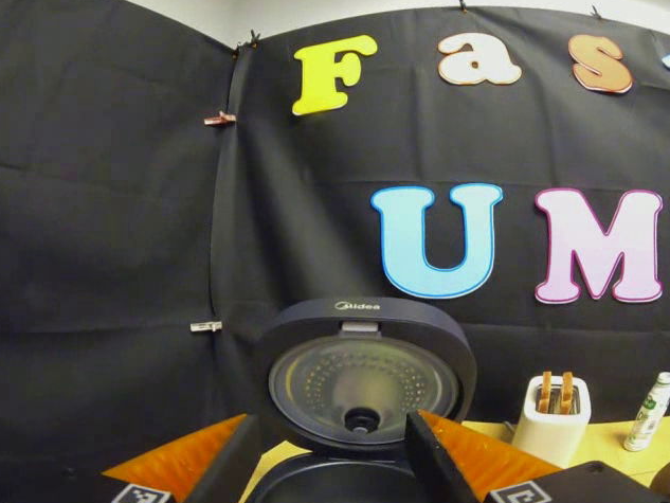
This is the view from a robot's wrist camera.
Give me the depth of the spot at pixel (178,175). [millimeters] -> 908 millimeters
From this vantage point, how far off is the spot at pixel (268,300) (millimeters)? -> 997 millimeters
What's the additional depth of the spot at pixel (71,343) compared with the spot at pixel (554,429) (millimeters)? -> 189 millimeters
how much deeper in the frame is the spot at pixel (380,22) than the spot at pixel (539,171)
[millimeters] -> 173 millimeters
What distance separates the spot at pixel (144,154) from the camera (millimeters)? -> 800 millimeters
